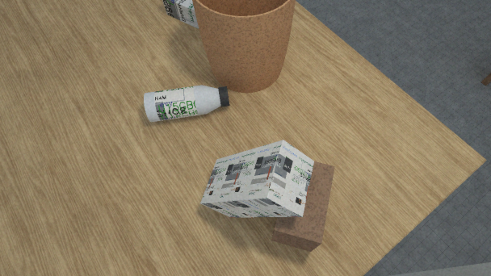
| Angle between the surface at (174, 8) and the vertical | 0 degrees |
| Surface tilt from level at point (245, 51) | 89 degrees |
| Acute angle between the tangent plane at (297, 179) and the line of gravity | 50 degrees |
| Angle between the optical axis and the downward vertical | 28 degrees |
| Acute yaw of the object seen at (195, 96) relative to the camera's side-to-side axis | 9 degrees |
